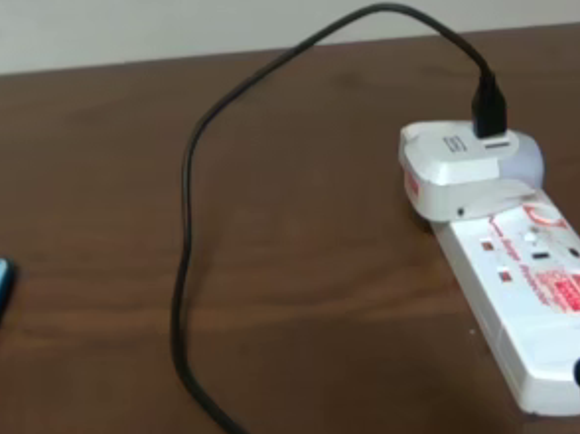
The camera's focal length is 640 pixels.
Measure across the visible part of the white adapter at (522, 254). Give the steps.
Physical span ≈ 6.5 cm
Opposite edges: (462, 286), (571, 229)
Span in the image = sqrt((571 - 462)^2 + (286 - 229)^2) = 123 px
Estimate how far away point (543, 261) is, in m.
0.310
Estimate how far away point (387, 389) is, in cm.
28.3
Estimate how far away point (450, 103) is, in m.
0.497
